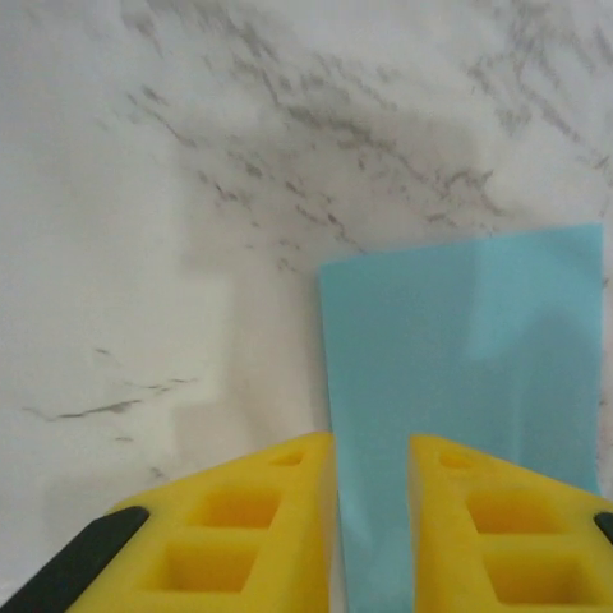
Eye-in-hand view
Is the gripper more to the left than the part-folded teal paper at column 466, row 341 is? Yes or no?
yes
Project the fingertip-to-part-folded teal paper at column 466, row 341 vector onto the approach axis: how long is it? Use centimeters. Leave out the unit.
3.9
